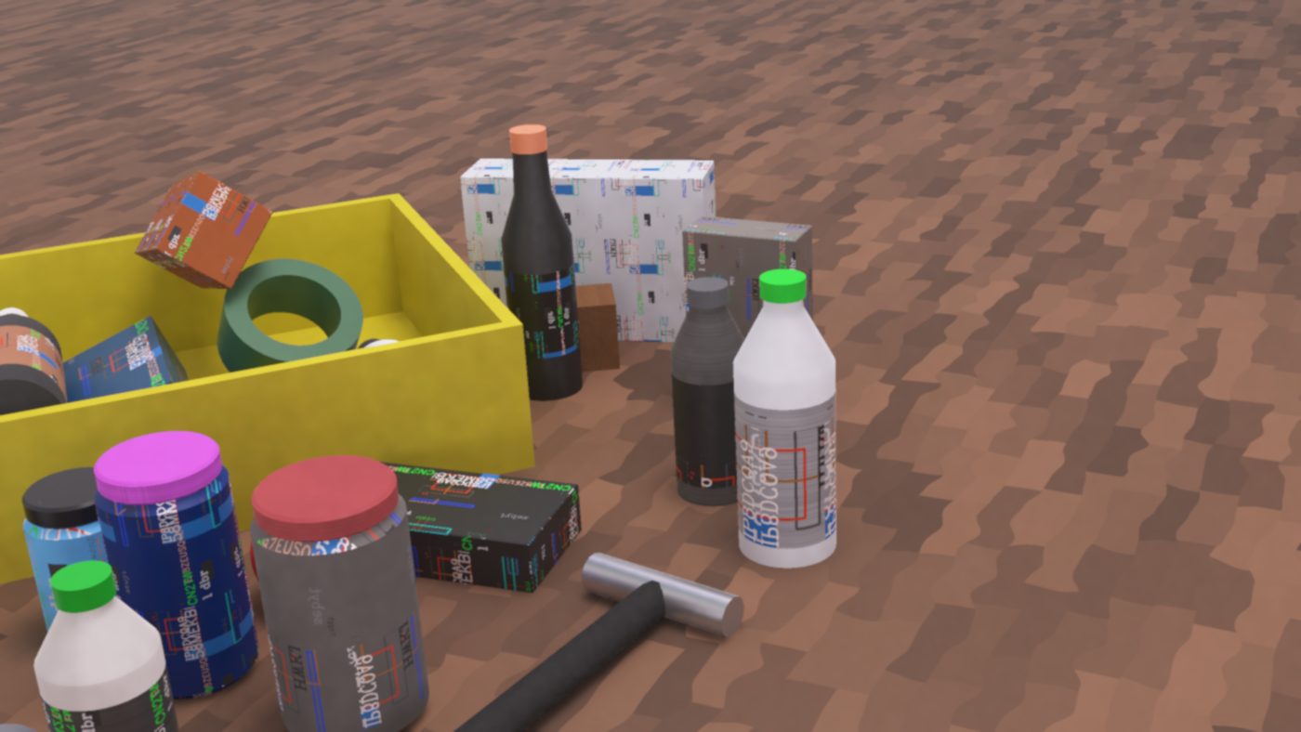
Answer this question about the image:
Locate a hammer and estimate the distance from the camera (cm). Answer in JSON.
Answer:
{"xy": [608, 636], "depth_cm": 95.3}

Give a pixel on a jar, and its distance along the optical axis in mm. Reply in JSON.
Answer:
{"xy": [179, 555], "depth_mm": 911}

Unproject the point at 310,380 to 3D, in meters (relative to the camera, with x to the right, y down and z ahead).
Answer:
(-0.246, 0.010, 1.129)

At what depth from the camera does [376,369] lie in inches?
45.10

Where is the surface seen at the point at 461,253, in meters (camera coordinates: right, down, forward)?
(-0.209, -0.125, 1.723)

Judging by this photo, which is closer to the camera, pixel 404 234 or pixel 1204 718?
pixel 1204 718

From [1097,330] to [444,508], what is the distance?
66.2 centimetres

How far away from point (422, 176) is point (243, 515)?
94.4cm

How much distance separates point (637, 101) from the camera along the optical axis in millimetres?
2349

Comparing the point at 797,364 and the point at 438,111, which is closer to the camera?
the point at 797,364

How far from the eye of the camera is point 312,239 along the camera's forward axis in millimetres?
1493

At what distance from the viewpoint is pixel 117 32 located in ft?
10.278

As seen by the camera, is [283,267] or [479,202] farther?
[479,202]

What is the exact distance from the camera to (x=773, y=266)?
121.9 cm

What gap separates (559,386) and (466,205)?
21.4cm

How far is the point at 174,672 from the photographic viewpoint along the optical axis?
0.938 m

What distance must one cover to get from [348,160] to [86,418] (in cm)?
108.6

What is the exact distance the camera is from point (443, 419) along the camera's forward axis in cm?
118.0

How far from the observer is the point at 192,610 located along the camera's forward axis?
0.926 meters
